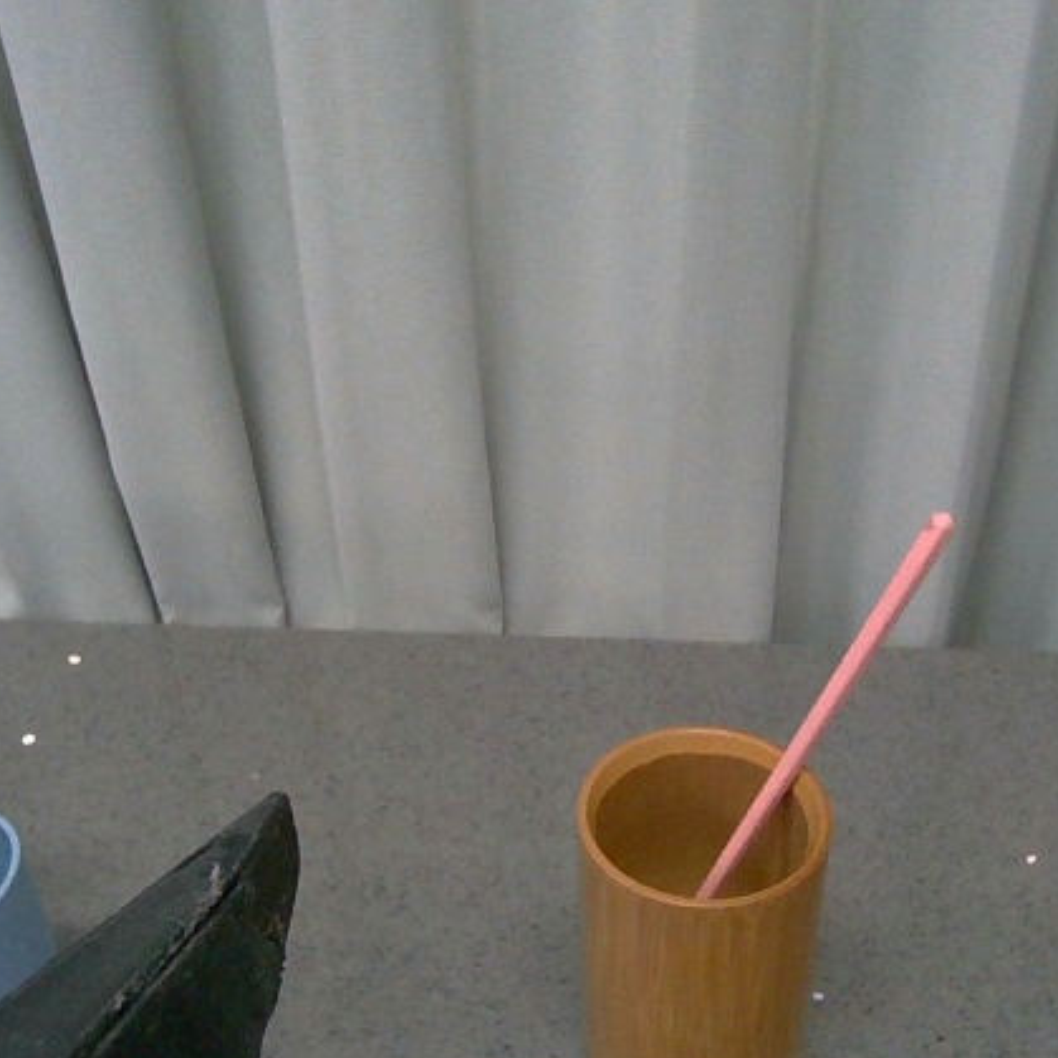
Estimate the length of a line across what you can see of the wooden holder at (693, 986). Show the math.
Actual size ≈ 7.0 cm
Edges: (587, 940), (814, 940)
Apparent size = 814 - 587 = 227 px
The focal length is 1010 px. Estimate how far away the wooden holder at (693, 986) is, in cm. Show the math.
Distance = focal length · actual size / apparent size = 1010 · 7.0 / 227 = 31.1 cm
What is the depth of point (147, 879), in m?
0.46
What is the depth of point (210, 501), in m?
0.59
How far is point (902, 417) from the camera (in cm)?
56.5
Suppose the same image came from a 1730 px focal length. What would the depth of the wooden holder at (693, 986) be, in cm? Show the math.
Distance = focal length · actual size / apparent size = 1730 · 7.0 / 227 = 53.3 cm
